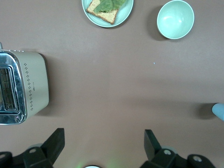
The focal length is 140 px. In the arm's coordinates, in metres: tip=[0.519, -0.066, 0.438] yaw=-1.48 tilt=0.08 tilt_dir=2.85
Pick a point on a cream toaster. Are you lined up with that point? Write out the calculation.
Cream toaster: pixel (23, 87)
Where the gripper would land: (113, 83)
Offset right in the picture ≈ -0.291 m
Offset up in the picture ≈ 0.016 m (measured in the arm's xy plane; from this camera angle, the point appears below the landing spot)
Picture right, in the arm's axes = (cos(yaw), sin(yaw)) = (cos(-1.48), sin(-1.48)) = (0.091, -0.996)
Picture up, in the arm's axes = (-sin(yaw), cos(yaw)) = (0.996, 0.091)
Move = offset right × picture right + offset up × picture up = -0.291 × (0.091, -0.996) + 0.016 × (0.996, 0.091) = (-0.011, 0.291) m
New position = tip + move = (0.519, -0.066) + (-0.011, 0.291) = (0.508, 0.225) m
Length of the move = √((-0.011)² + 0.291²) = 0.291 m
Lined up (within 0.02 m)? 0.291 ≥ 0.02, so no
